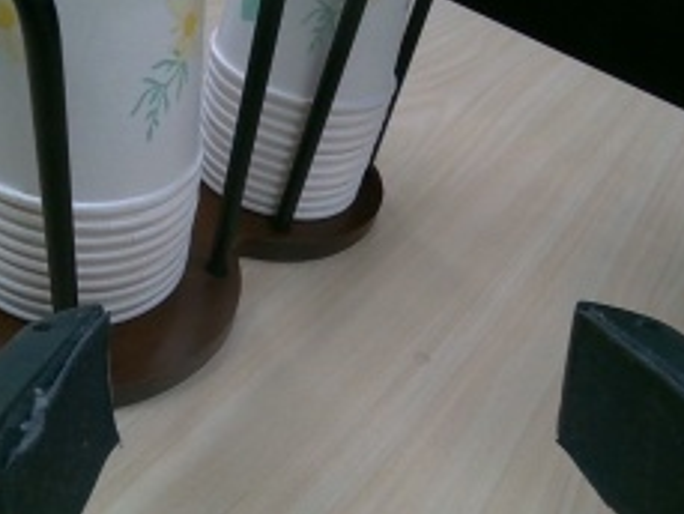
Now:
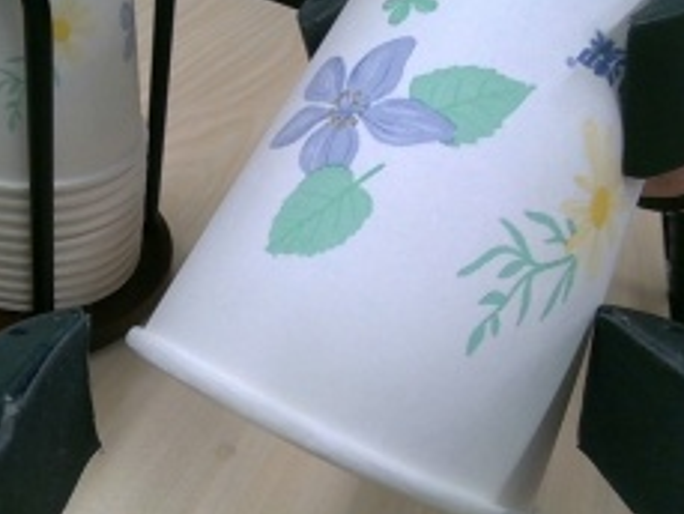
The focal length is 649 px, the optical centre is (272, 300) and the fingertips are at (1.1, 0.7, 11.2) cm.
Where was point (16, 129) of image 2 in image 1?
[314, 52]
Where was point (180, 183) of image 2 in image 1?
[384, 145]
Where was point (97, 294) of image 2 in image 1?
[326, 210]
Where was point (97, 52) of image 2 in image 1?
out of view
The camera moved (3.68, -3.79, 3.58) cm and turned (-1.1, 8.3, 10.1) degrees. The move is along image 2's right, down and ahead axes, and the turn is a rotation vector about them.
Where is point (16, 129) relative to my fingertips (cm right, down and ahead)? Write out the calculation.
Match in image 1: (314, 52)
Lens distortion: small
Without the rotation = (314, 52) rotated by (1.1, -8.3, -10.1) degrees = (174, 41)
Shift in x = 174 − 16 = 158 px
Pixels from centre = 174 − 272 = -98 px
Depth = (focal length × move right − pixels from centre × move ahead) ÷ shift = (649 × 3.68 − (-98) × 3.58) ÷ 158 = (2388.32 − (-350.84)) ÷ 158 = 2739.16 ÷ 158 = 17.3 cm
Right of the camera = (x − centre x) × depth ÷ focal length = (16 − 272) × 17.3 ÷ 649 = -6.8 cm
Down from the camera = (y − centre y) × depth ÷ focal length = (129 − 300) × 17.3 ÷ 649 = -4.6 cm
Offset = (right, down, depth) − fingertips = (-6.8, -4.6, 17.3) − (1.1, 0.7, 11.2) = (-7.9, -5.3, 6.1) cm
If I closed now, would that point be between the fingertips? no
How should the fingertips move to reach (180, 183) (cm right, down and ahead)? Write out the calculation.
Match in image 1: (384, 145)
Lens distortion: small
Without the rotation = (384, 145) rotated by (1.1, -8.3, -10.1) degrees = (260, 125)
Shift in x = 260 − 180 = 80 px
Pixels from centre = 260 − 272 = -12 px
Depth = (focal length × move right − pixels from centre × move ahead) ÷ shift = (649 × 3.68 − (-12) × 3.58) ÷ 80 = (2388.32 − (-42.96)) ÷ 80 = 2431.28 ÷ 80 = 30.4 cm
Right of the camera = (x − centre x) × depth ÷ focal length = (180 − 272) × 30.4 ÷ 649 = -4.3 cm
Down from the camera = (y − centre y) × depth ÷ focal length = (183 − 300) × 30.4 ÷ 649 = -5.5 cm
Offset = (right, down, depth) − fingertips = (-4.3, -5.5, 30.4) − (1.1, 0.7, 11.2) = (-5.4, -6.2, 19.2) cm
If I closed now, would that point be between the fingertips? no
